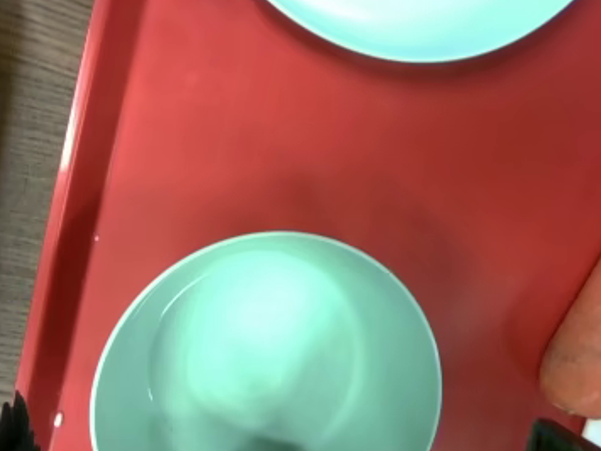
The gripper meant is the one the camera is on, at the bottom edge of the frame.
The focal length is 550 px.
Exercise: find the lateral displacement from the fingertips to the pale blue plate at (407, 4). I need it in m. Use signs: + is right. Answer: +0.051
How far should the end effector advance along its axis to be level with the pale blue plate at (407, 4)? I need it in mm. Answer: 169
